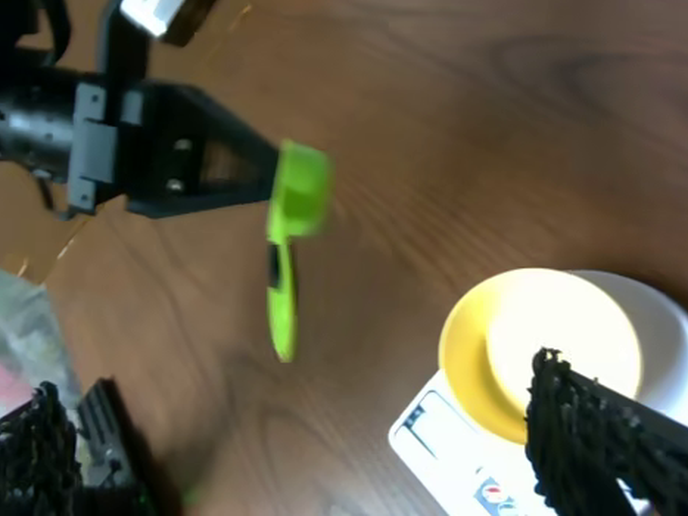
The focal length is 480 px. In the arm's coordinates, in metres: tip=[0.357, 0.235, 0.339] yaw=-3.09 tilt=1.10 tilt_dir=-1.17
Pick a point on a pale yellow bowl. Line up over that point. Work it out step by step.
Pale yellow bowl: pixel (535, 308)
Going straight down, the gripper lands at: (554, 515)
Gap right in the picture ≈ 0.031 m, ignoring height (the point only appears left of the landing spot because of the viewpoint)
Gap up in the picture ≈ 0.130 m
Picture right, in the arm's axes = (cos(yaw), sin(yaw)) = (cos(-3.09), sin(-3.09)) = (-0.999, -0.052)
Picture up, in the arm's axes = (-sin(yaw), cos(yaw)) = (0.052, -0.999)
Move = gap right * picture right + gap up * picture up = 0.031 * (-0.999, -0.052) + 0.130 * (0.052, -0.999) = (-0.024, -0.131) m
Target = tip + move = (0.357, 0.235) + (-0.024, -0.131) = (0.333, 0.104) m
Length of the move = sqrt((-0.024)^2 + (-0.131)^2) = 0.133 m
Lined up before the move (within 0.02 m)? 0.133 >= 0.02, so no
